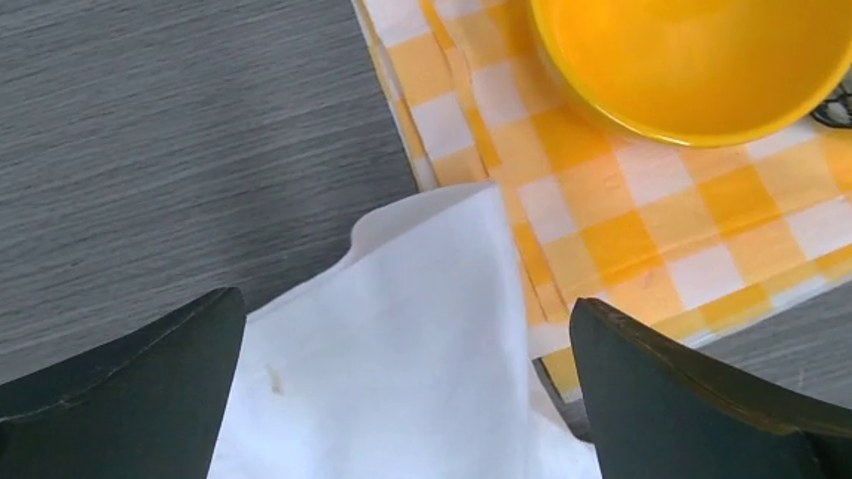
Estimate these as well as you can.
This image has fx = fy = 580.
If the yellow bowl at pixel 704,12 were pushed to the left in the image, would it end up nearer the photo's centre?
yes
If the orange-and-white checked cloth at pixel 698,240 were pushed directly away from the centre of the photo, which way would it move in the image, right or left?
right
